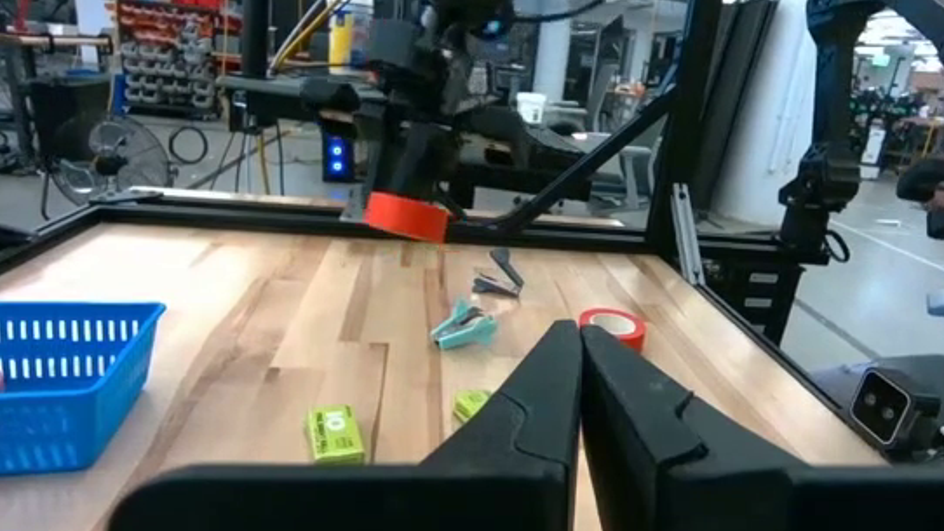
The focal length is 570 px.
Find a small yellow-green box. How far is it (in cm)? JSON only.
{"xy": [331, 420], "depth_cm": 36.5}
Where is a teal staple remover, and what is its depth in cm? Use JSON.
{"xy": [471, 328], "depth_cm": 51.6}
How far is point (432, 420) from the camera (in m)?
0.405
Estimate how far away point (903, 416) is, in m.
0.416
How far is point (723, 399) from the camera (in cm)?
47.0
